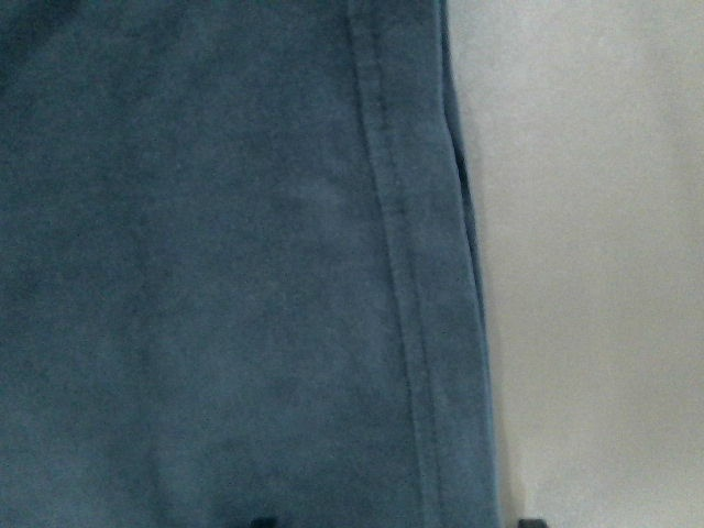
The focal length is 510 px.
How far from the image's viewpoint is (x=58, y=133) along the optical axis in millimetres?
136

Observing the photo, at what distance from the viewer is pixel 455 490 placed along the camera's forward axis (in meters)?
0.14

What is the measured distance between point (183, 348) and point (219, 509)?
0.05m

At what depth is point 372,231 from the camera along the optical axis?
0.13 metres

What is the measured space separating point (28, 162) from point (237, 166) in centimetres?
5.7

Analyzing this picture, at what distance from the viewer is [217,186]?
5.26 inches

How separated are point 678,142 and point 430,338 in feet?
0.28

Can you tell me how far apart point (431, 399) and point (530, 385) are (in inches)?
1.15

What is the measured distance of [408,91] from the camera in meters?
0.13

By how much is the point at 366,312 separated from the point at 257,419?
4.2cm

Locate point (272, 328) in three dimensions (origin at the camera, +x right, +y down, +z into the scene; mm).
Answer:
(-21, 17, 135)

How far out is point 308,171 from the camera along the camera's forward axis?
0.13 m

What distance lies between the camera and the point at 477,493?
136 mm

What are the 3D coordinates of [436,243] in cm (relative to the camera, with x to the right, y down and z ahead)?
(2.1, -0.5, 13.1)

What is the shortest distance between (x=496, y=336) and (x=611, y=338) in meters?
0.03

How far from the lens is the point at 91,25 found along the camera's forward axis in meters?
0.13

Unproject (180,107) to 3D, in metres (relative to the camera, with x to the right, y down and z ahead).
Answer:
(-0.045, -0.041, 0.133)

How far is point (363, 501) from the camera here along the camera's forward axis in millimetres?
136
